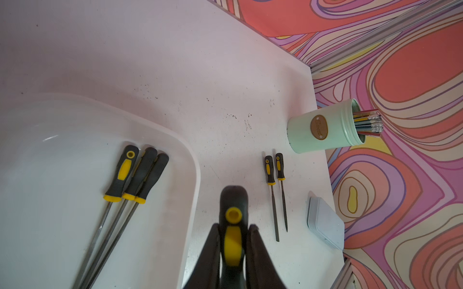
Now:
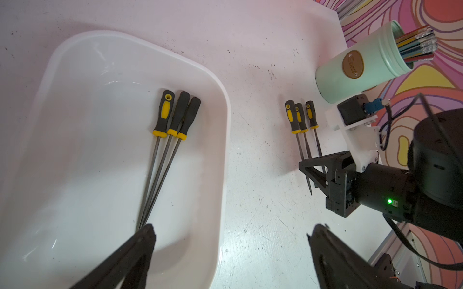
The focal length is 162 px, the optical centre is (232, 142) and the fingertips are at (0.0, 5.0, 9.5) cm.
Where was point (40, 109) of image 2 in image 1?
out of view
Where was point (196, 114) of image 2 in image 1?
[161, 174]
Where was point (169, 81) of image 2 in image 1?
[134, 135]
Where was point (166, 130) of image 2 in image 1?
[121, 193]
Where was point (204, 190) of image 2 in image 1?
[159, 263]
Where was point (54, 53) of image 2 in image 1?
out of view
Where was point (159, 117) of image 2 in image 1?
[115, 178]
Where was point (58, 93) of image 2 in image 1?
out of view
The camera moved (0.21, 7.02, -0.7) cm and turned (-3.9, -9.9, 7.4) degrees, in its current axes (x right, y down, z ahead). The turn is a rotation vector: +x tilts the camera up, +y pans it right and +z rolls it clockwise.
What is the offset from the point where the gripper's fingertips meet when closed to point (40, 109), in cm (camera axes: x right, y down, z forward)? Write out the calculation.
Match in image 1: out of view, so can't triangulate
Estimated depth ≈ 12.0 cm
Right of the camera ≈ -14.3 cm
Down from the camera ≈ -2.3 cm
From the fingertips = (right, down, depth) - fingertips = (-14.3, -2.3, 12.0) - (0.0, 5.0, 9.5) = (-14.3, -7.3, 2.5) cm
Would closing now pinch that exact spot? no
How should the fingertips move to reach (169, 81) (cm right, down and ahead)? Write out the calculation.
Match in image 1: (134, 135)
Lens distortion: small
With the camera's turn undone = (134, 135) rotated by (3.9, 9.9, -7.4) degrees = (168, 135)
Disparity in y = 135 - 81 = 54 px
Pixels from centre = 135 - 142 = -7 px
Depth = (focal length * move down - pixels from centre * move ahead) / disparity = (162 * 7.02 - (-7) * (-0.7)) / 54 = (1137.24 - 4.9) / 54 = 1132.34 / 54 = 21.0 cm
Right of the camera ≈ -8.2 cm
Down from the camera ≈ -7.5 cm
From the fingertips = (right, down, depth) - fingertips = (-8.2, -7.5, 21.0) - (0.0, 5.0, 9.5) = (-8.2, -12.5, 11.5) cm
Would closing now pinch that exact spot? no
